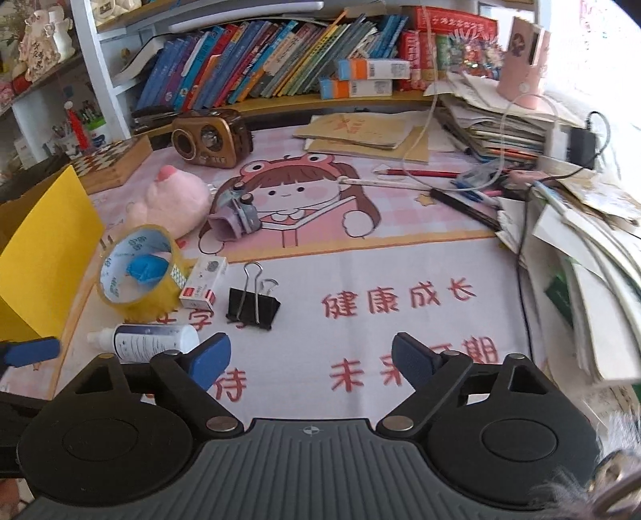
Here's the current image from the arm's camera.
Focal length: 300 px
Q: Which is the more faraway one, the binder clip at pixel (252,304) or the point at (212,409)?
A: the binder clip at pixel (252,304)
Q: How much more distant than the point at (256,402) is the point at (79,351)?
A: 3 cm
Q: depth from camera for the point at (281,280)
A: 28 cm
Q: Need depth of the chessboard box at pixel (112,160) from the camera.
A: 45 cm
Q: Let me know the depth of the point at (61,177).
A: 27 cm
